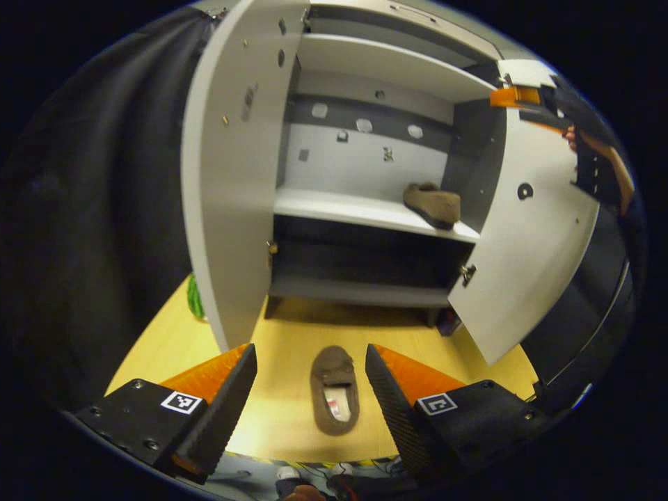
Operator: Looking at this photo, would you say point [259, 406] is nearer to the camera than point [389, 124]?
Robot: yes
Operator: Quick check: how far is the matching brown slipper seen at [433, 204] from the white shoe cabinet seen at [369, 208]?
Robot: ~14.0 centimeters
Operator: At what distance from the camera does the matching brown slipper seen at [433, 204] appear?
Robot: ~39.1 centimeters
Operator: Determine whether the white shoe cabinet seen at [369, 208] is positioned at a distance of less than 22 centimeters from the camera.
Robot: no
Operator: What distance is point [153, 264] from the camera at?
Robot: ~51.2 centimeters
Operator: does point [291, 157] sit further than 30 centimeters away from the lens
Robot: yes
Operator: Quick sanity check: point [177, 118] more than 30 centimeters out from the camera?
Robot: yes
